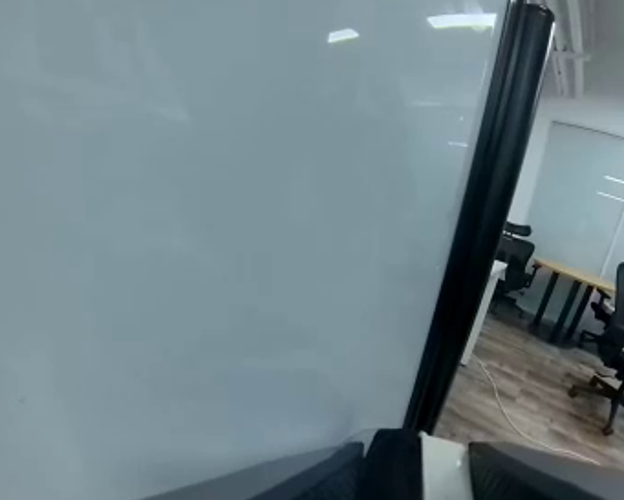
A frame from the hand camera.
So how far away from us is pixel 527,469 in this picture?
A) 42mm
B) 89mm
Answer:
A
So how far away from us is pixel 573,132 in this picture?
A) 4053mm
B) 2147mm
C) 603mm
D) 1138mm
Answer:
B
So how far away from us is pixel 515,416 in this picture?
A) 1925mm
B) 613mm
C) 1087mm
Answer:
C
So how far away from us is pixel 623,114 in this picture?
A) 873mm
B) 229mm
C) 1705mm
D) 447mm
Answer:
C
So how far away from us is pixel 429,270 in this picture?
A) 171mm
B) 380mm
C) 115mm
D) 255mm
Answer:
C
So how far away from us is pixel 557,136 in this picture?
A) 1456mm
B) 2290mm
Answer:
B
